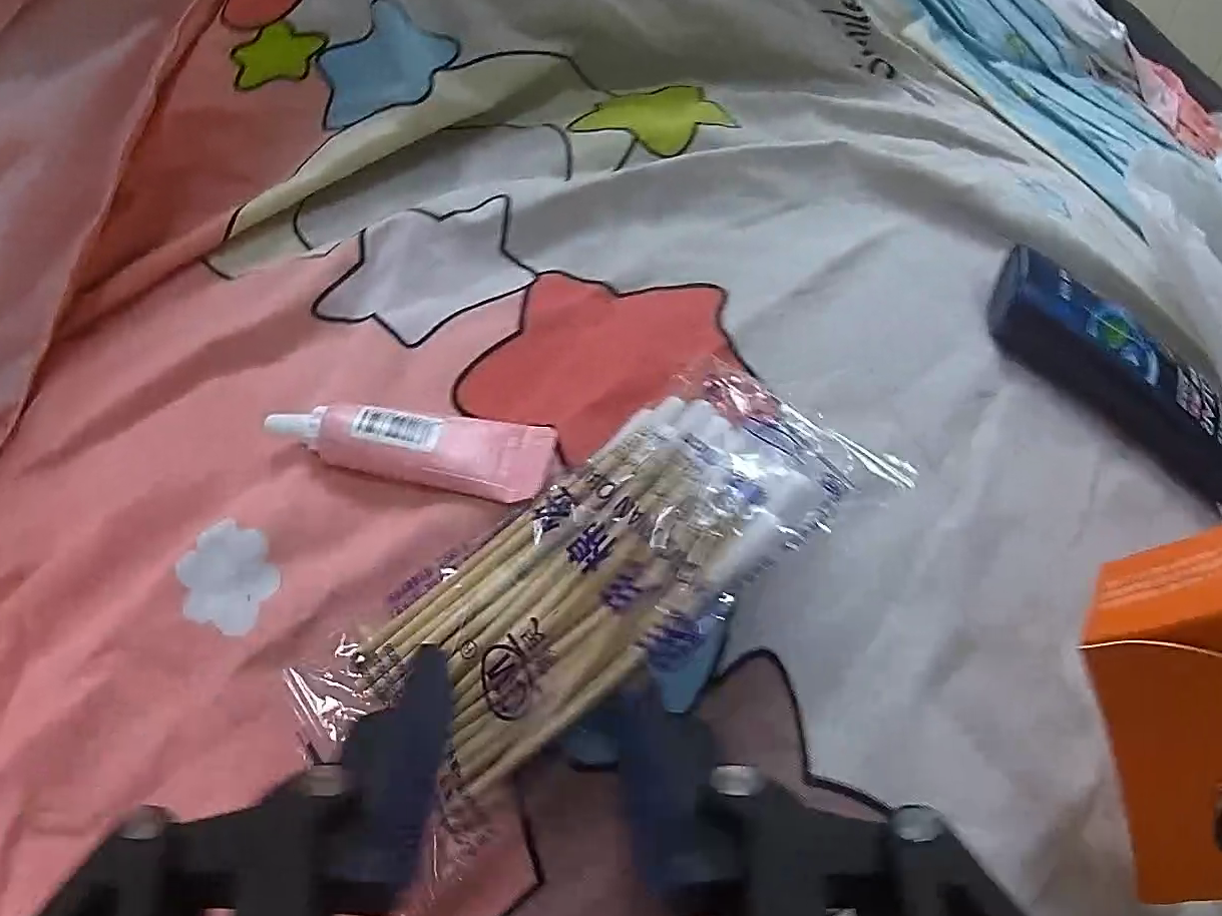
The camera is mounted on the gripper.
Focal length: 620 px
<question>Quick check: width of the pink tube? In m, please. Number only.</question>
<answer>0.018</answer>
<question>Let me know the depth of the pink tube. In m, please. Number only.</question>
<answer>0.145</answer>
<question>Measure the pink tube near (431, 446) to the star-print bedsheet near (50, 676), straight line. In m, please. Number only.</question>
<answer>0.126</answer>
